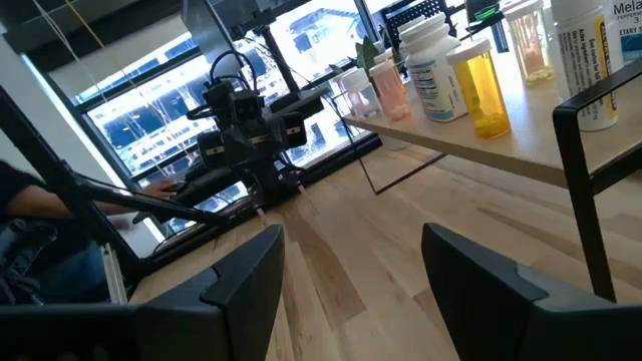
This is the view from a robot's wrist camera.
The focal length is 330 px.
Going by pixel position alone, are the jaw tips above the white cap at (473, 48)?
no

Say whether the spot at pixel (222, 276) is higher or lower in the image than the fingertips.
lower

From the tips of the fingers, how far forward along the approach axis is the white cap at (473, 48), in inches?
5

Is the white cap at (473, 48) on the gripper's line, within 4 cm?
no

